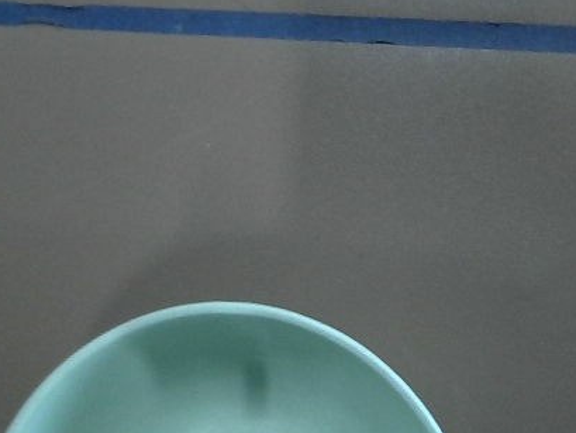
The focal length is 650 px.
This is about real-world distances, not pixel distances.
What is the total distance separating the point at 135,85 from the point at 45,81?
3.6cm

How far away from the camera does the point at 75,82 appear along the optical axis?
0.834 ft

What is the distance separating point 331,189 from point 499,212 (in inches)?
2.33

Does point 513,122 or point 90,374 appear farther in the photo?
point 513,122

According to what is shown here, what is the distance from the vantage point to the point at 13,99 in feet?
0.847

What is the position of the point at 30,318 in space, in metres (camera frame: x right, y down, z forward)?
(-0.094, 0.037, 0.248)

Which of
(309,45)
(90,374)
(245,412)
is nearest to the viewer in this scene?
(90,374)

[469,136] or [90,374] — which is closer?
[90,374]

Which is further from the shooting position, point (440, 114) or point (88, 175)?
point (88, 175)

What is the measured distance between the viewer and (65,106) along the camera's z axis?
254 millimetres

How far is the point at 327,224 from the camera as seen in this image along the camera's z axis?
0.231 m

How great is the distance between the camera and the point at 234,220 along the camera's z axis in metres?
0.237

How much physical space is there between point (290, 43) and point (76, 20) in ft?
0.275

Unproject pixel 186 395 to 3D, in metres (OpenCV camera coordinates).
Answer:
(-0.032, 0.058, 0.213)

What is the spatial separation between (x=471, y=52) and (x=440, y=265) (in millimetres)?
76

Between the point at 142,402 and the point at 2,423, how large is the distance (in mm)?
71

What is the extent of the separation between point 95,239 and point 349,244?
9.4cm

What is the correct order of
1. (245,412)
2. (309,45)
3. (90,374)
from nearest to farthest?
(90,374)
(245,412)
(309,45)

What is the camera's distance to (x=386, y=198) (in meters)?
0.228

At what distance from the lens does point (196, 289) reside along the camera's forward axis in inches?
9.34

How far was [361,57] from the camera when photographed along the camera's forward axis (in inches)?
9.23

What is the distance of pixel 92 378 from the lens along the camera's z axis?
19.7cm

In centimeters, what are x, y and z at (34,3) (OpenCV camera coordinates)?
(-9.7, -8.2, 26.1)
